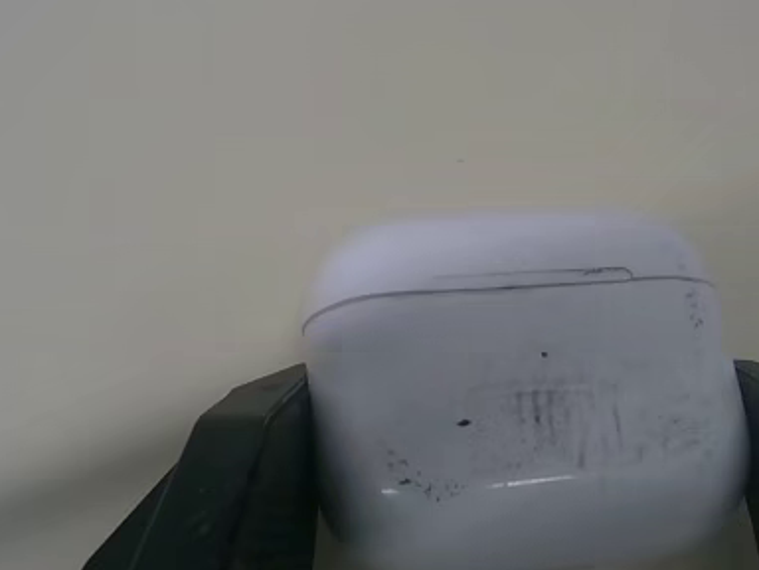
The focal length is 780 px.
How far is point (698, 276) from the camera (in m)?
0.093
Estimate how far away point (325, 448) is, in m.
0.086
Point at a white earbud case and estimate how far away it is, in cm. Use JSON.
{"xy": [518, 390], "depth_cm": 8.5}
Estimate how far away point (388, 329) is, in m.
0.087
